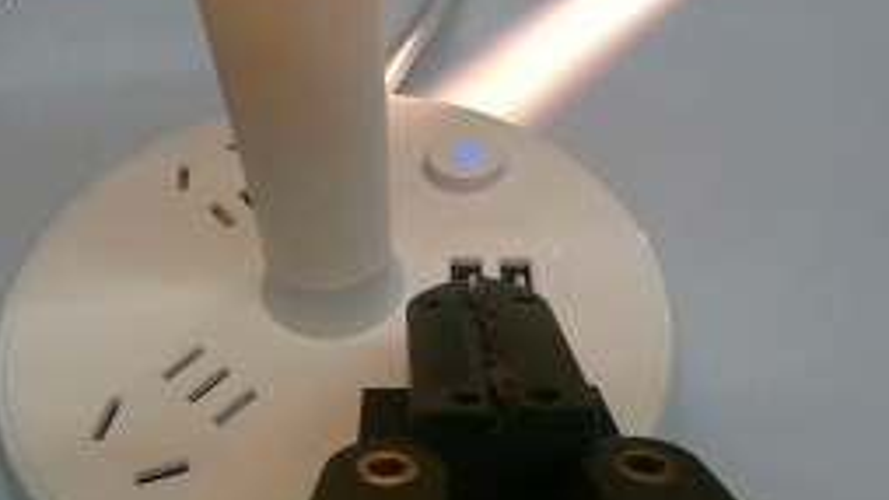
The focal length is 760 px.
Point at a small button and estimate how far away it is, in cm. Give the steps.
Location: (463, 159)
Edges: (425, 164), (502, 164)
Apparent span = 502 - 425 = 77 px
Actual span: about 1.5 cm
Distance = focal length * actual span / apparent span = 760 * 1.5 / 77 = 14.8 cm
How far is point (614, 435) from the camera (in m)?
0.09
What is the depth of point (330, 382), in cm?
12.2
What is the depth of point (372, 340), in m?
0.13
